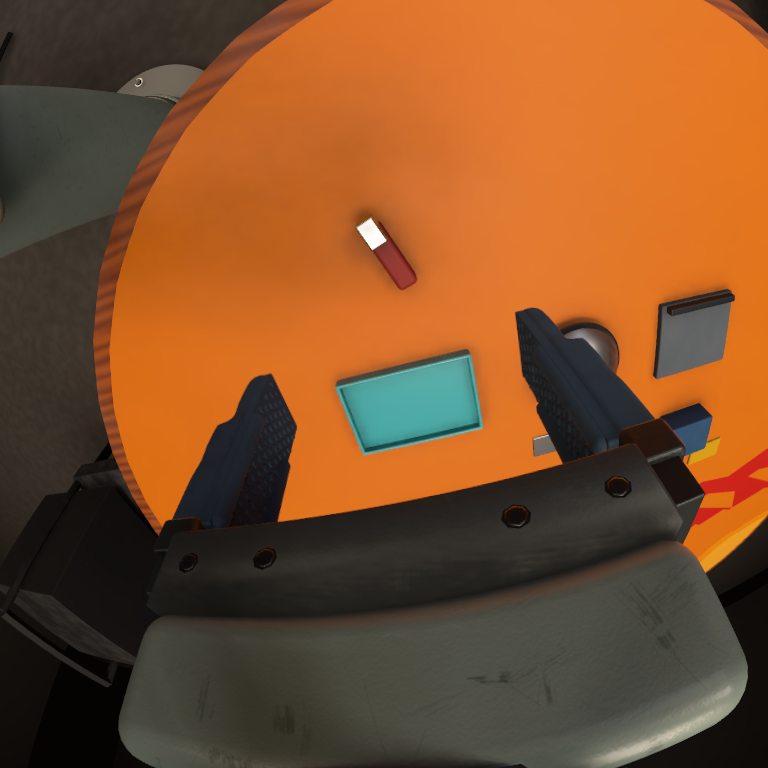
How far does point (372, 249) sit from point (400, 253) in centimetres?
2.7

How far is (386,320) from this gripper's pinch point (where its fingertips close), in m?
0.20

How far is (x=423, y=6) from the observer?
20.7cm

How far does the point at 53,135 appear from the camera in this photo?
33.2 cm

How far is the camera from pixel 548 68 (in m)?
0.23

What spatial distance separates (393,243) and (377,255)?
0.63 inches

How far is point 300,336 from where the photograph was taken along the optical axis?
0.36 meters

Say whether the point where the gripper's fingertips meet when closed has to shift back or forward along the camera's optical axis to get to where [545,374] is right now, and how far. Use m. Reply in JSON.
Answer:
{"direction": "back", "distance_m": 0.045}

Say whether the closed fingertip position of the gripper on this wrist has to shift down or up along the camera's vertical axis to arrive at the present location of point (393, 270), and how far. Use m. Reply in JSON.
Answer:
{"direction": "up", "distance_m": 0.087}

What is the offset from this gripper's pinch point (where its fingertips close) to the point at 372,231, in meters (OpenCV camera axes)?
(-0.014, -0.110, 0.131)

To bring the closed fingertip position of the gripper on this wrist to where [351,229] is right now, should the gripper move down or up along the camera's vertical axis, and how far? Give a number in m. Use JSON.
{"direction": "up", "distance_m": 0.121}

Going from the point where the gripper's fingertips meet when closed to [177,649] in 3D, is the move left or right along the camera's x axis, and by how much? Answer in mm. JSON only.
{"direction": "left", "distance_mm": 39}

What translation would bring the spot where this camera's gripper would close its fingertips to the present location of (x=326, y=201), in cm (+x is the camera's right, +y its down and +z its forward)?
(-5.2, -14.1, 14.1)

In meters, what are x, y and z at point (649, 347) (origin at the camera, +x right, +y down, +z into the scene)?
(0.286, -0.039, 0.364)

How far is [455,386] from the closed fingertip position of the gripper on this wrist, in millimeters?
238

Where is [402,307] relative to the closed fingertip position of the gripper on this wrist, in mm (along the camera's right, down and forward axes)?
(11, -62, 191)

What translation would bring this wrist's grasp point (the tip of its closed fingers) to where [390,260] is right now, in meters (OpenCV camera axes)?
(0.000, -0.094, 0.154)

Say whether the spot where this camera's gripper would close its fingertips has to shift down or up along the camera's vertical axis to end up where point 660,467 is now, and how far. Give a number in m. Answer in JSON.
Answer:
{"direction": "down", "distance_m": 0.021}

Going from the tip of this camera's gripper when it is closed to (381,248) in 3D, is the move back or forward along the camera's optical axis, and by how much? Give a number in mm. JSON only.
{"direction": "forward", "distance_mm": 149}

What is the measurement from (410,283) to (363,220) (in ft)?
0.22
